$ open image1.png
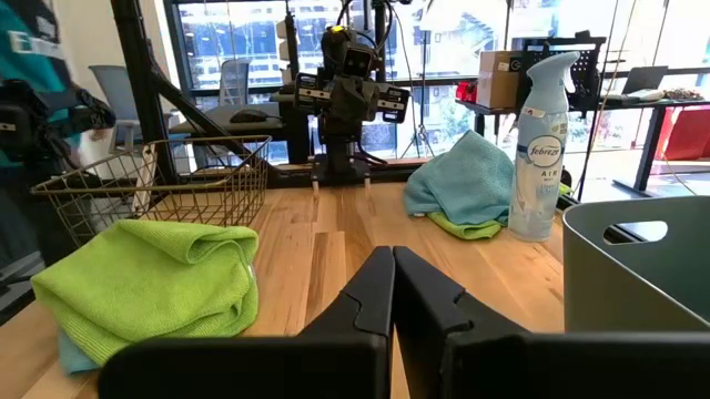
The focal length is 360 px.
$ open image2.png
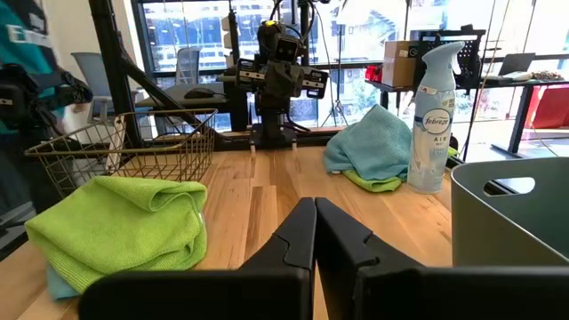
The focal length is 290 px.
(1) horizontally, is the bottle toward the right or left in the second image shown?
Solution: right
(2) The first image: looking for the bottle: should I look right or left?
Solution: right
